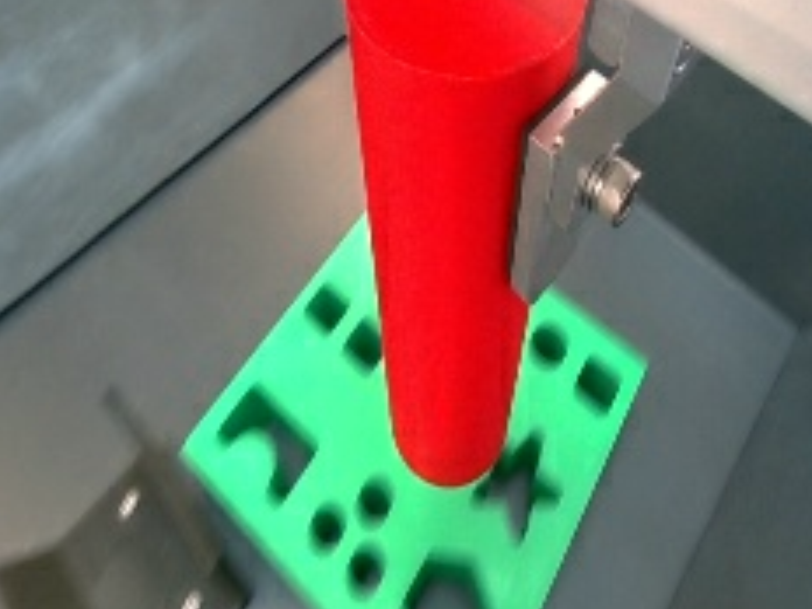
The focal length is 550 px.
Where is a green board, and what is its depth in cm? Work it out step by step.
Location: (320, 519)
Opposite edges: (223, 395), (565, 547)
Apparent size = √((565 - 223)² + (547 - 395)²) = 374 px
True size ≈ 23.8 cm
Distance = focal length · true size / apparent size = 550 · 23.8 / 374 = 35.0 cm
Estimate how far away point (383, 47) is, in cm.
10.9
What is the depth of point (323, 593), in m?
0.32
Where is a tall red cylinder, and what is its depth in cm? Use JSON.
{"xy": [463, 26], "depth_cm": 11.0}
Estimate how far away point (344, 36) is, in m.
0.61
